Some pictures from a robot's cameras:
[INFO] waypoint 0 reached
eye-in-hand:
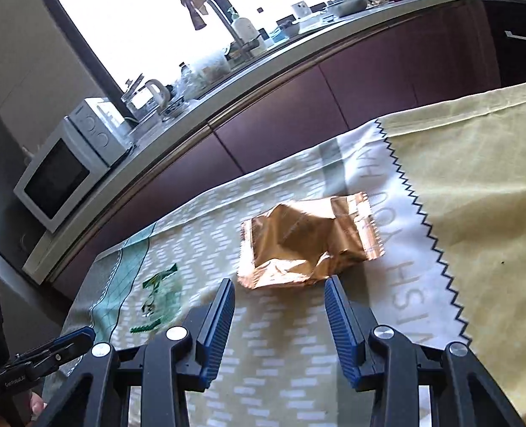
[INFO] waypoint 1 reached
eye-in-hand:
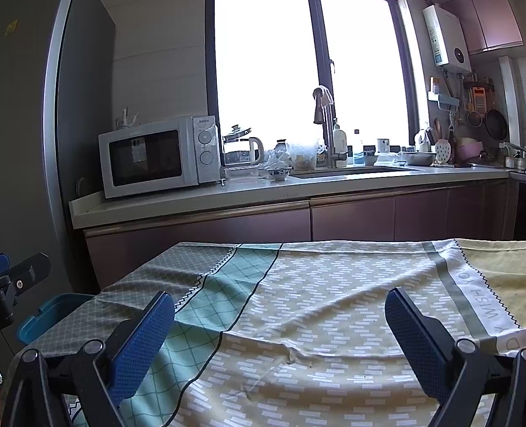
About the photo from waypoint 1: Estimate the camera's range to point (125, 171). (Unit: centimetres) 85.3 centimeters from the camera.
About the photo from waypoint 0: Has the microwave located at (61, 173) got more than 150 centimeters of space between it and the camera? no
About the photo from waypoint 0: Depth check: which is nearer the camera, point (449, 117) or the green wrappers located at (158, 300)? point (449, 117)
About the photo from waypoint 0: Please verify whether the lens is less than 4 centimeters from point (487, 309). no
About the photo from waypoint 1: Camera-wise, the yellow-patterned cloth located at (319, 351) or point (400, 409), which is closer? Point (400, 409).
